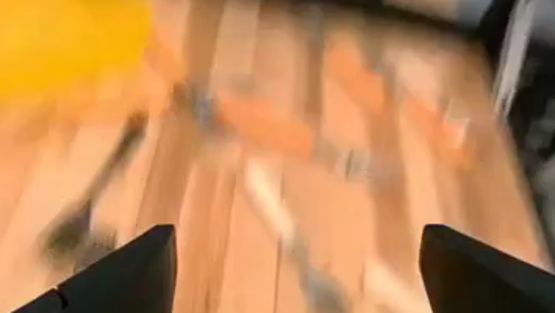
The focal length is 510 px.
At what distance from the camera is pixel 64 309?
0.219 feet

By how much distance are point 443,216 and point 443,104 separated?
17.5 centimetres

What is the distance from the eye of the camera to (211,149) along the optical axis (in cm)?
49.3

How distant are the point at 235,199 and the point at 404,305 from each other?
17.3 centimetres

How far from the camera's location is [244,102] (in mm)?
545

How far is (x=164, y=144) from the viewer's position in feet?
1.582

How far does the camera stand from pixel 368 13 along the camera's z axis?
706 mm

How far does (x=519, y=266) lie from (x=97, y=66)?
49.1cm

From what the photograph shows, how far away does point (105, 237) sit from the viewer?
40.5 centimetres

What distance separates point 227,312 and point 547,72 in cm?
60.9

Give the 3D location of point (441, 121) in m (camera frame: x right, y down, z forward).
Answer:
(0.192, -0.041, 0.605)

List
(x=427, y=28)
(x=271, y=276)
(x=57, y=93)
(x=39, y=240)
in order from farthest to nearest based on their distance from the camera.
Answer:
(x=427, y=28)
(x=57, y=93)
(x=271, y=276)
(x=39, y=240)

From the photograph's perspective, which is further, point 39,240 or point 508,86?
point 508,86

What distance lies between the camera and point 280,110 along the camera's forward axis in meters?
0.555

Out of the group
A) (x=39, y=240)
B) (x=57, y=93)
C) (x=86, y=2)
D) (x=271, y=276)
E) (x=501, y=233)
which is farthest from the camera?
(x=86, y=2)

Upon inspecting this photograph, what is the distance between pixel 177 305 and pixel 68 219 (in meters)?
0.115

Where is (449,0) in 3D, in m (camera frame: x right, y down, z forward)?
(0.262, -0.238, 0.787)

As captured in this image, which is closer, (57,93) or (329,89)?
(57,93)

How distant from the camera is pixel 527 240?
0.528 metres

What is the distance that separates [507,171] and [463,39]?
23.4cm

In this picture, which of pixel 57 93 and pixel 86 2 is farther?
pixel 86 2

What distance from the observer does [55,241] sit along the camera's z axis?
0.390 meters

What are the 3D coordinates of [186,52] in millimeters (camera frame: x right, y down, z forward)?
(-104, -119, 575)
